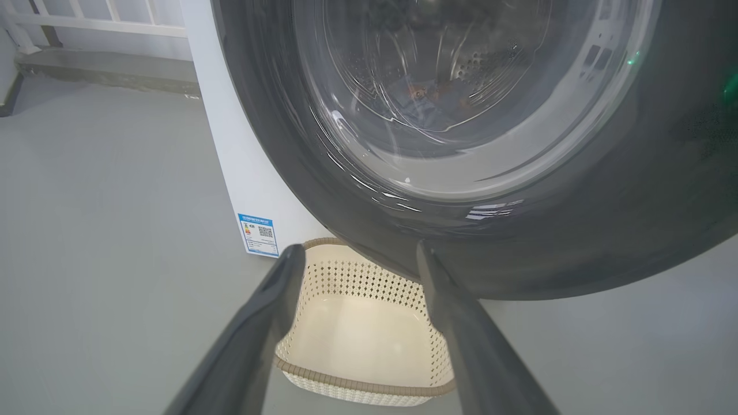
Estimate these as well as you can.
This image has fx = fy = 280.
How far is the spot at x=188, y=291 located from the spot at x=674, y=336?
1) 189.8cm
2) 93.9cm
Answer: 2
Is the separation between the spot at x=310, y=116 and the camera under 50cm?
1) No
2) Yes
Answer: 2
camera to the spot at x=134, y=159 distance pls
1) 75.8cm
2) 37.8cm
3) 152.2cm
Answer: 1
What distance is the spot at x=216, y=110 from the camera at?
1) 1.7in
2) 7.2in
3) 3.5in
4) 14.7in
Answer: 4
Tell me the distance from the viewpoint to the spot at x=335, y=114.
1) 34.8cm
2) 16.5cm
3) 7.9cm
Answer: 1
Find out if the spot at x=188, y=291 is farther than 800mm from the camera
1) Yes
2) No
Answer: 2
